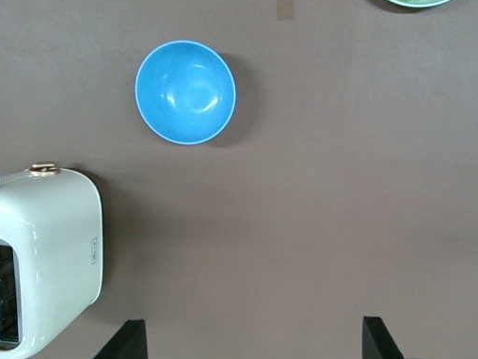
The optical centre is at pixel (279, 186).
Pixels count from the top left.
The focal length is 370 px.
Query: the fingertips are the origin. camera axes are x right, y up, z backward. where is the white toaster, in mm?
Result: (-275, 6, -264)
